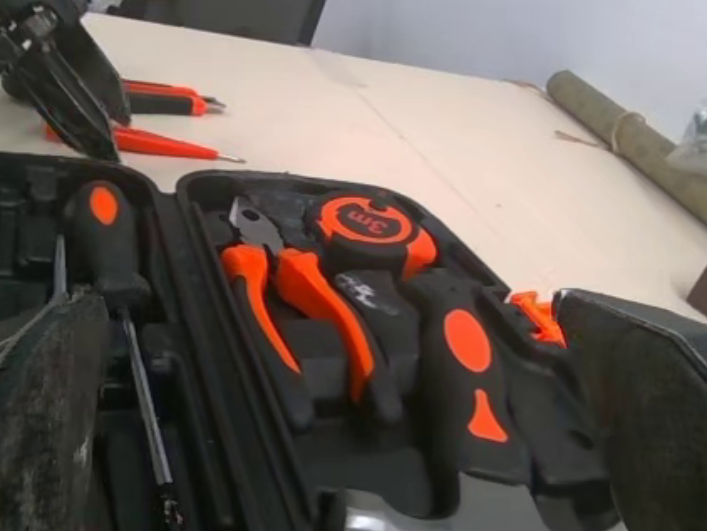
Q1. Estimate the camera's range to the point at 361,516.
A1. It's roughly 0.181 metres from the lens.

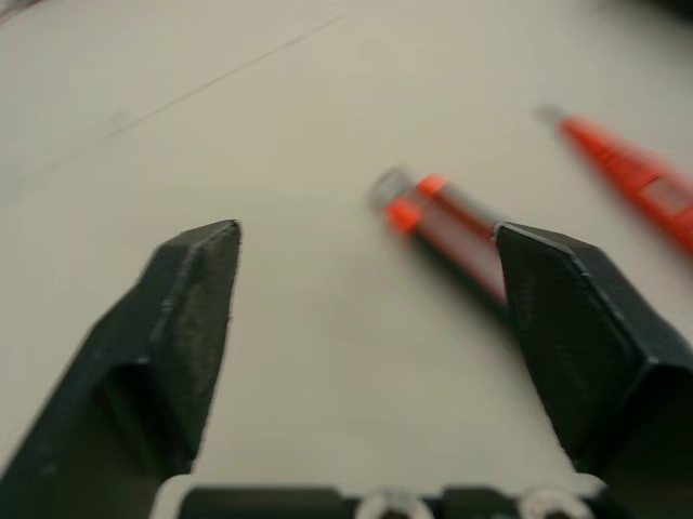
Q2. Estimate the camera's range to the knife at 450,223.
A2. It's roughly 0.204 metres from the lens.

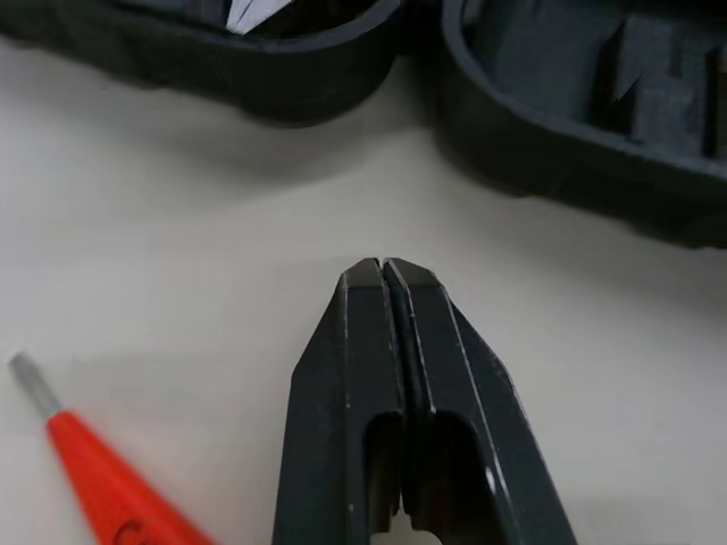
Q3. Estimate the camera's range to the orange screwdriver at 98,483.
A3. It's roughly 0.081 metres from the lens.

